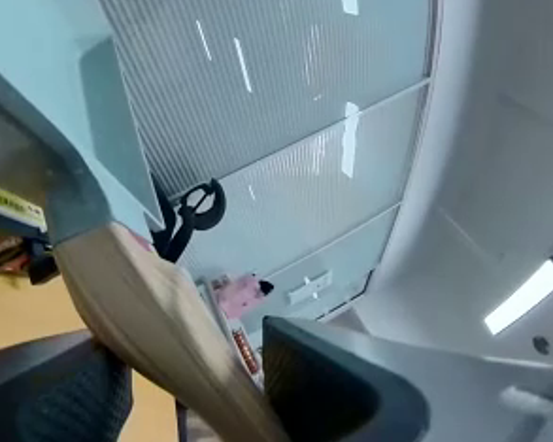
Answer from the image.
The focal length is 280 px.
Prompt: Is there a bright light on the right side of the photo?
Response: Yes, a bright white light is visible on the right.

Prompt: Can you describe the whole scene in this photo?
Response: The photo shows a tilted indoor view, with large ribbed, glass-like panels reflecting light and a pale ceiling with a bright light. A person in pink with dark hair appears in the background. Dark gripper parts and a long tan, wood-like object fill much of the foreground.

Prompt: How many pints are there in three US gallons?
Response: 24 pints

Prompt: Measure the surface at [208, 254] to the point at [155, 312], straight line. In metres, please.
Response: Around 1.56 meters, point to point.

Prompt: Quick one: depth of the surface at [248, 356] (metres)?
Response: Roughly 1.55 meters.

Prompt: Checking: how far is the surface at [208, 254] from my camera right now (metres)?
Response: 1.60 meters or so.

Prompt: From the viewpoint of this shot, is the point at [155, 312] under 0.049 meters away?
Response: No

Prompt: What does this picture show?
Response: It shows a tilted view of an indoor space with ribbed panels, seen past dark gripper parts and a tan, wood-like object.

